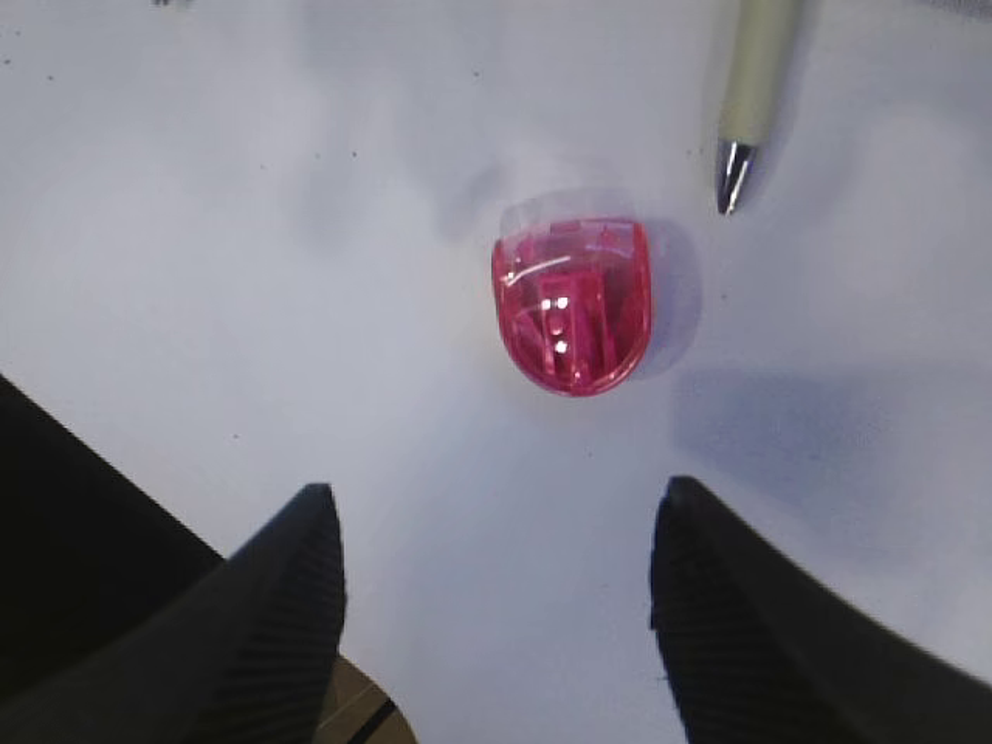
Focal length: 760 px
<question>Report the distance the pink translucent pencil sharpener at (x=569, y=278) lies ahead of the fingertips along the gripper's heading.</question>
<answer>Approx. 6.5 cm.</answer>
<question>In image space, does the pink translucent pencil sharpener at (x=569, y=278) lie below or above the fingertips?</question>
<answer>Above.</answer>
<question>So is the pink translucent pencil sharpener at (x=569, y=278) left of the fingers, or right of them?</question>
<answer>Right.</answer>
